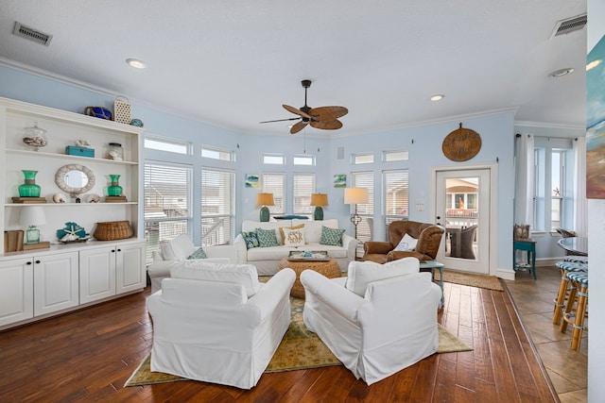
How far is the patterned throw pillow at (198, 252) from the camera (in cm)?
352.7
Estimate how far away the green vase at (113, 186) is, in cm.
389.0
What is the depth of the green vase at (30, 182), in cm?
315.8
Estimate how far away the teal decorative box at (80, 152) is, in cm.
353.1
